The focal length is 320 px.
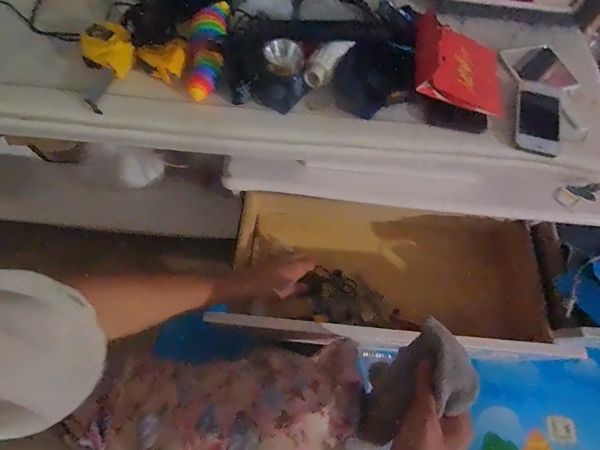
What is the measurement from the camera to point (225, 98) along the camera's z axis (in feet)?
1.35

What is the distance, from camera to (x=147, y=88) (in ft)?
1.38

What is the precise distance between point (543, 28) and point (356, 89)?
0.34 meters

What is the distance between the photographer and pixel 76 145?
2.314 ft

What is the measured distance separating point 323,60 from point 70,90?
0.33 m

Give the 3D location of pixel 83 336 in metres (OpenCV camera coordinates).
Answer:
(-0.185, 0.095, 0.277)

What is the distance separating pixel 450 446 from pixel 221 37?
515 millimetres

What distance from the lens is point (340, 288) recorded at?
2.515 ft

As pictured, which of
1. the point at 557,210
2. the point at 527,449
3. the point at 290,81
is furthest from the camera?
the point at 527,449

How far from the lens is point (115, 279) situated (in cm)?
82.5

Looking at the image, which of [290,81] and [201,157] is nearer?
[290,81]

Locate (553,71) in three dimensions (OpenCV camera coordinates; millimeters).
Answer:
(370, -224, 473)

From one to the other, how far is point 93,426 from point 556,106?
0.66 metres

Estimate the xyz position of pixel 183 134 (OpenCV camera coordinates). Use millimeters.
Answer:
(-150, -116, 417)

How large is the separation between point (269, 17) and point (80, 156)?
0.55 meters

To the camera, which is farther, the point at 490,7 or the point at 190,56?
the point at 490,7

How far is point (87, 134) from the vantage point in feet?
1.39

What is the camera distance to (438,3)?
0.51m

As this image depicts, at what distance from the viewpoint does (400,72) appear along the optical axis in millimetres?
422

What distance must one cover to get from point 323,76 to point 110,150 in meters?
0.54

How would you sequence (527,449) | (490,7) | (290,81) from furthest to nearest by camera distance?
1. (527,449)
2. (490,7)
3. (290,81)

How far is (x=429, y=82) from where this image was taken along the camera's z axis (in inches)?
15.55
